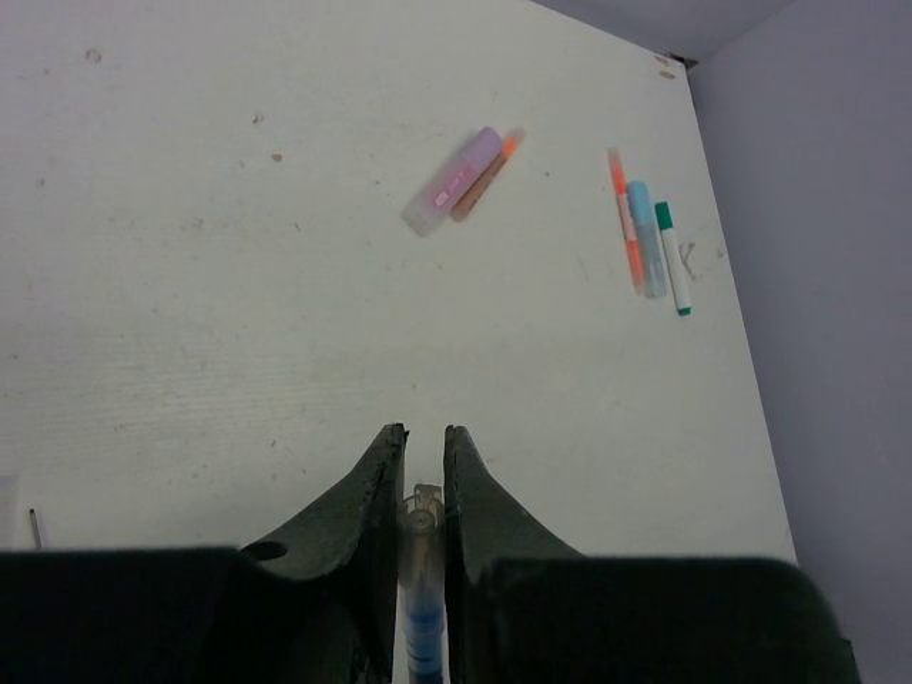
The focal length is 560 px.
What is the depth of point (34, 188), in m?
0.28
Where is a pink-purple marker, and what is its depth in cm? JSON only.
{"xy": [453, 181], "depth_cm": 41.9}
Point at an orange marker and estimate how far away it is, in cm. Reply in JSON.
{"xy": [489, 171], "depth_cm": 45.1}
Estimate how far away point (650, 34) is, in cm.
65.0
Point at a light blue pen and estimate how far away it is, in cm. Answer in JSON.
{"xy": [644, 235], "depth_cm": 54.4}
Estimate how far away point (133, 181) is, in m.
0.30
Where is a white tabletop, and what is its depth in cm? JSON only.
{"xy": [214, 314], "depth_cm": 31.5}
